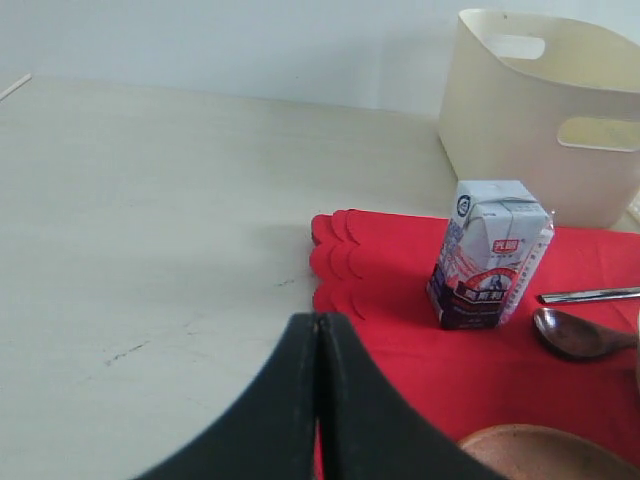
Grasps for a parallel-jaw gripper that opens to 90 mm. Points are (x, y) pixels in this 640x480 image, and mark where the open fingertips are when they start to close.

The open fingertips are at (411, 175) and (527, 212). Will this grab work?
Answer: No

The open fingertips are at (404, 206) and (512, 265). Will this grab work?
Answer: No

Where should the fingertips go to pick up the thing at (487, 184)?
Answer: [[431, 209], [562, 256]]

